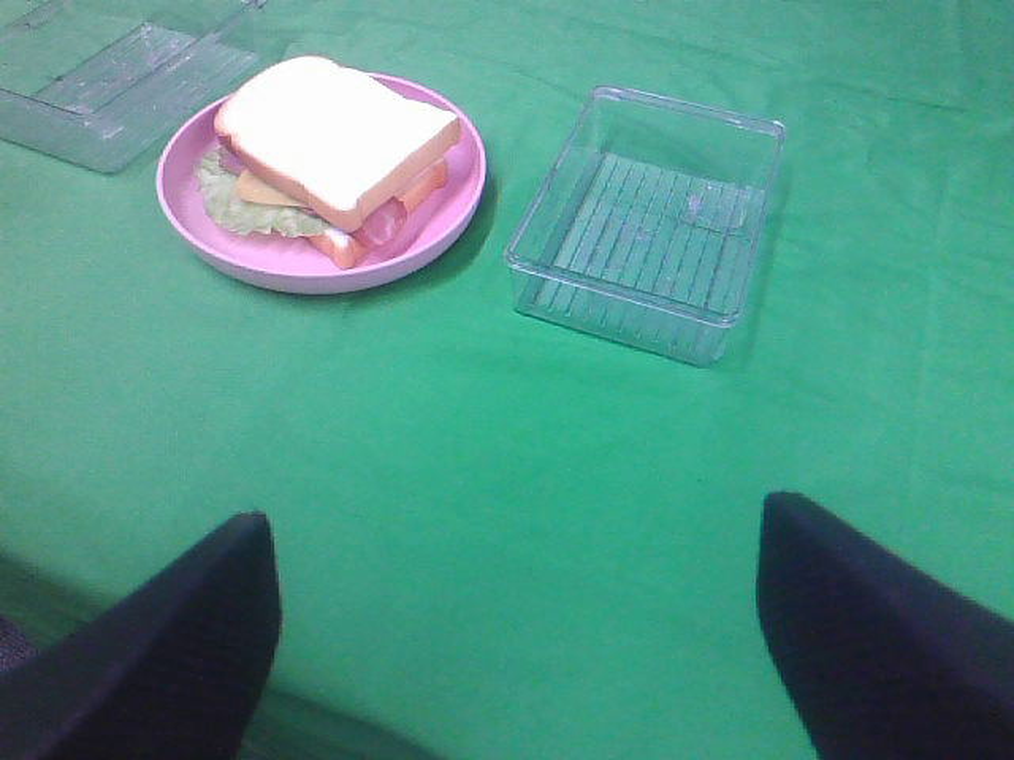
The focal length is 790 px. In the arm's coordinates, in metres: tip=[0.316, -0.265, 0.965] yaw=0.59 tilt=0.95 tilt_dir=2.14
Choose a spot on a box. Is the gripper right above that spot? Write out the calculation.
Box: at (631, 249)
Where the gripper would land: (475, 757)
Error right in the image ≈ 0.097 m
Error up in the image ≈ 0.294 m
Image right, in the arm's axes = (cos(yaw), sin(yaw)) = (cos(0.59), sin(0.59)) = (0.831, 0.556)
Image up, in the arm's axes = (-sin(yaw), cos(yaw)) = (-0.556, 0.831)
Move = error right * image right + error up * image up = 0.097 * (0.831, 0.556) + 0.294 * (-0.556, 0.831) = (-0.083, 0.298) m
Target = tip + move = (0.316, -0.265) + (-0.083, 0.298) = (0.233, 0.033) m
Length of the move = sqrt((-0.083)^2 + 0.298^2) = 0.309 m
Lined up (within 0.02 m)? 0.309 >= 0.02, so no
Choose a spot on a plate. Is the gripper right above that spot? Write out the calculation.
Plate: at (273, 262)
Where the gripper would land: (475, 757)
Error right in the image ≈ -0.125 m
Error up in the image ≈ 0.270 m
Image right, in the arm's axes = (cos(yaw), sin(yaw)) = (cos(0.59), sin(0.59)) = (0.831, 0.556)
Image up, in the arm's axes = (-sin(yaw), cos(yaw)) = (-0.556, 0.831)
Move = error right * image right + error up * image up = -0.125 * (0.831, 0.556) + 0.270 * (-0.556, 0.831) = (-0.254, 0.155) m
Target = tip + move = (0.316, -0.265) + (-0.254, 0.155) = (0.062, -0.110) m
Length of the move = sqrt((-0.254)^2 + 0.155^2) = 0.298 m
Lined up (within 0.02 m)? 0.298 >= 0.02, so no
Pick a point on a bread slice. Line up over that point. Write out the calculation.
Bread slice: at (333, 138)
Where the gripper would land: (475, 757)
Error right in the image ≈ -0.091 m
Error up in the image ≈ 0.338 m
Image right, in the arm's axes = (cos(yaw), sin(yaw)) = (cos(0.59), sin(0.59)) = (0.831, 0.556)
Image up, in the arm's axes = (-sin(yaw), cos(yaw)) = (-0.556, 0.831)
Move = error right * image right + error up * image up = -0.091 * (0.831, 0.556) + 0.338 * (-0.556, 0.831) = (-0.264, 0.230) m
Target = tip + move = (0.316, -0.265) + (-0.264, 0.230) = (0.052, -0.035) m
Length of the move = sqrt((-0.264)^2 + 0.230^2) = 0.350 m
Already lined up (within 0.02 m)? 0.350 >= 0.02, so no
